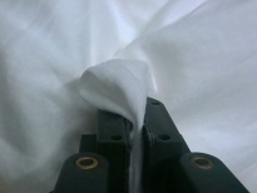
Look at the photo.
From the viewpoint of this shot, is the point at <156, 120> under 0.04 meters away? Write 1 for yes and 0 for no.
0

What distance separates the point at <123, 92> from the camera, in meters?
0.096 meters

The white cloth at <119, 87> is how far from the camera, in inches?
3.8 inches

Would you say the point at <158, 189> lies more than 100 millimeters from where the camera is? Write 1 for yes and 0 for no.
0

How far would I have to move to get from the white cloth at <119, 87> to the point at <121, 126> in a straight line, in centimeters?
1.5 centimeters

